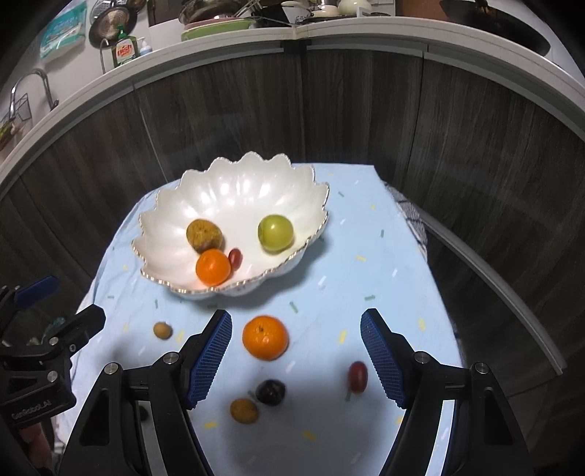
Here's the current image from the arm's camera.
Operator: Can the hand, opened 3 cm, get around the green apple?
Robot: No
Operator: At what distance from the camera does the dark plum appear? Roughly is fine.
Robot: Approx. 17 cm
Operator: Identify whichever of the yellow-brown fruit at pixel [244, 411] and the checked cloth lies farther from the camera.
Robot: The checked cloth
